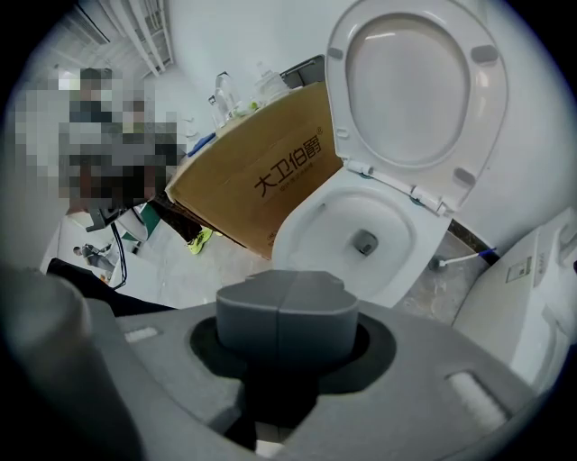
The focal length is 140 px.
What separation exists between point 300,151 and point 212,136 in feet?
1.596

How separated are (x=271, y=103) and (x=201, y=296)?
51.42 inches

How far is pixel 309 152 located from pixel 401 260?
1.709 feet

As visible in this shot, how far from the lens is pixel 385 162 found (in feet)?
0.927

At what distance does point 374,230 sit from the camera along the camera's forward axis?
0.440 meters

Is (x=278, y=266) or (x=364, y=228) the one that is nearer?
(x=278, y=266)

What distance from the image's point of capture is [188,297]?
3.199ft

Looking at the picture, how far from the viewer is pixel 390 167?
0.281m

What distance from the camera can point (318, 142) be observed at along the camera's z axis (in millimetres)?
536

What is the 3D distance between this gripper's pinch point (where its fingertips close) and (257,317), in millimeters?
58

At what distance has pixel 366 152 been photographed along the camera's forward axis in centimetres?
30.7

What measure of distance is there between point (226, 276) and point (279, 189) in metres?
0.765

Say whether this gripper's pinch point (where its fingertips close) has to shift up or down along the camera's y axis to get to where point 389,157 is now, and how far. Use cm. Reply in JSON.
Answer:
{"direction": "up", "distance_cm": 22.2}

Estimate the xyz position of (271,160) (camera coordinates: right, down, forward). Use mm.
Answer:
(-70, -250, 480)

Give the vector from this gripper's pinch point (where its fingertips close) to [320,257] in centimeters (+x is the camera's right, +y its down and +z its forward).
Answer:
(11.2, 5.3, 35.6)

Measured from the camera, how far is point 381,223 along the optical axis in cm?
39.6

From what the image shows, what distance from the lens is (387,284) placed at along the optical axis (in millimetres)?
229

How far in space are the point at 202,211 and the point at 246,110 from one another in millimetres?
512

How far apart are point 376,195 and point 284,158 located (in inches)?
14.11

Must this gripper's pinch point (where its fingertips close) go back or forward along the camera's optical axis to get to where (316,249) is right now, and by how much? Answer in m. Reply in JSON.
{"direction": "forward", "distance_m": 0.353}

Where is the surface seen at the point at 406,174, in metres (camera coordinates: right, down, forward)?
(0.275, -0.125, 0.254)

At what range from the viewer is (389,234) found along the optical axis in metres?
0.378

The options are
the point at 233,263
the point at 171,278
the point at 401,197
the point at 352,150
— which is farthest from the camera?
the point at 171,278

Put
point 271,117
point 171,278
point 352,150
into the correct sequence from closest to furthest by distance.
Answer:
1. point 352,150
2. point 271,117
3. point 171,278

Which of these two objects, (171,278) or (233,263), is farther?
(171,278)

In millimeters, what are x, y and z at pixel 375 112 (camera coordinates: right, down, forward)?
(188, -252, 217)
